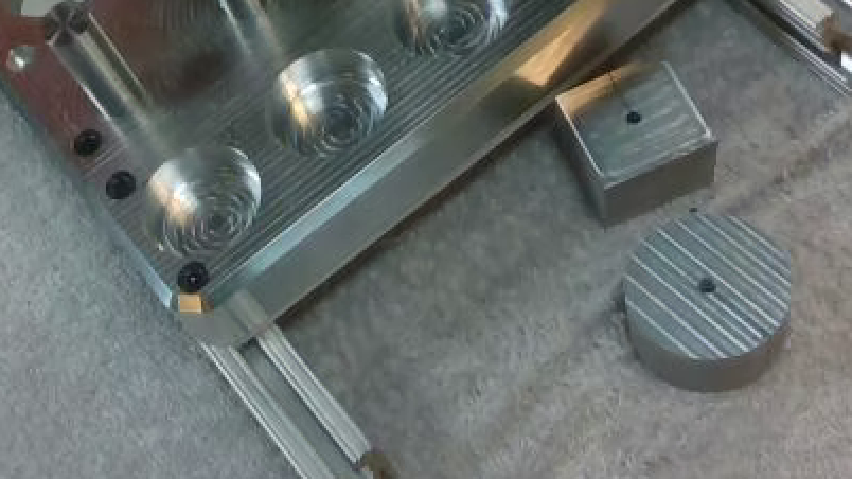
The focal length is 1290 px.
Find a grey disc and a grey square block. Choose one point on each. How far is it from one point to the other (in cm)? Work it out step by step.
Grey disc: pixel (708, 280), depth: about 39.6 cm
Grey square block: pixel (634, 134), depth: about 42.2 cm
Offset in the image plane: about 5.0 cm
Depth offset = 42.2 - 39.6 = 2.6 cm
Distance = sqrt(offset in the image plane^2 + depth offset^2) = sqrt(5.0^2 + 2.6^2) = 5.6 cm
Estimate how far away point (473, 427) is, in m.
0.423
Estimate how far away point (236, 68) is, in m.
0.435
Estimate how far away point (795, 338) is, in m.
0.411
